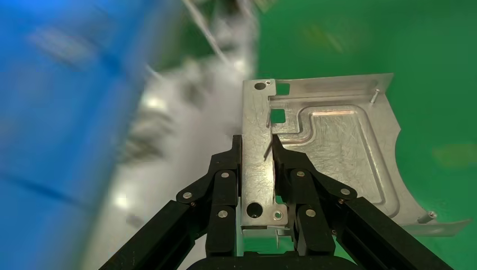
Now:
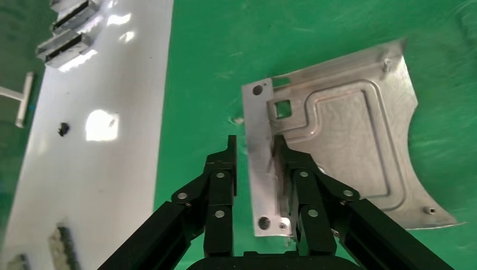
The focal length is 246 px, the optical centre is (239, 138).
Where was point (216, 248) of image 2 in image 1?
on the gripper
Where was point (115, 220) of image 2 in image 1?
out of view
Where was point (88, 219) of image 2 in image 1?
out of view
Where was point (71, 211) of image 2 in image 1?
out of view
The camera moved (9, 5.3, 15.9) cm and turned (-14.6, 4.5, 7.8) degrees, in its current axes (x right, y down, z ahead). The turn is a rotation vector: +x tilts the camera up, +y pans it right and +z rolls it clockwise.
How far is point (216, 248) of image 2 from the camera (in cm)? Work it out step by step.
Same point in image 1: it moves with the camera, so can't triangulate
Estimated depth ~ 8.3 cm
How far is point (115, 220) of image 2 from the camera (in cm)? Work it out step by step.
Same point in image 1: out of view, so can't triangulate
Estimated depth ~ 38.2 cm
